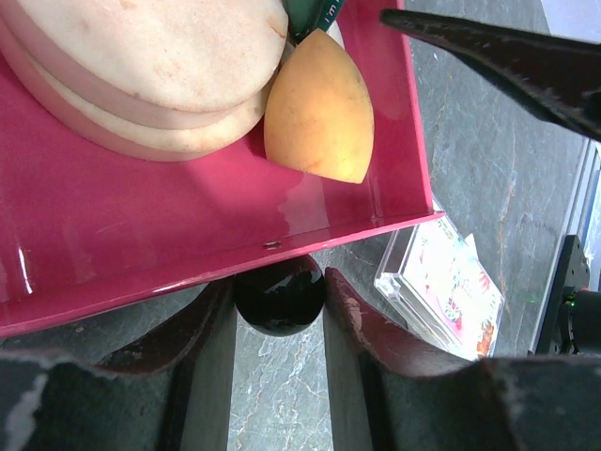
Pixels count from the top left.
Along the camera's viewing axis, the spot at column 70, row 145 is 11.6 cm out.
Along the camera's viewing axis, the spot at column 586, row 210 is 53.5 cm out.
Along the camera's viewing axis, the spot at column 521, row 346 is 36.6 cm out.
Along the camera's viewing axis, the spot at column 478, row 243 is 32.1 cm out.
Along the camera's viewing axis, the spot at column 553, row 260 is 44.0 cm out.
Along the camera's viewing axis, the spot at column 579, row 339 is 40.3 cm out.
